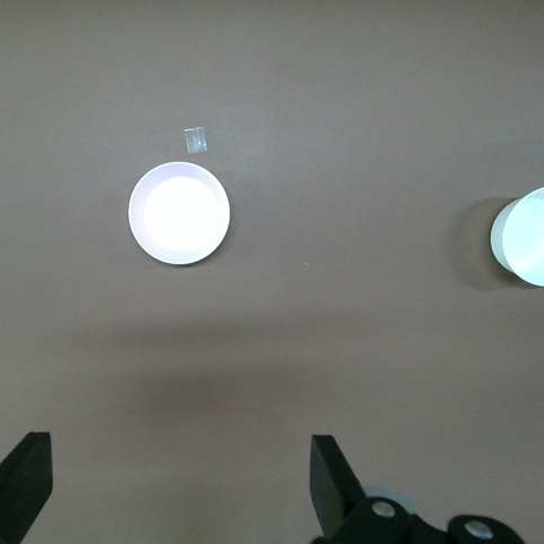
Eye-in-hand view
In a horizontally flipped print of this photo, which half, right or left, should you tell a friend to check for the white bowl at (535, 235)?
left
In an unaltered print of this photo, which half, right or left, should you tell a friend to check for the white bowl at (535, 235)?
right
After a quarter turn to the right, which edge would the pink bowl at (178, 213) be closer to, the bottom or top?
top
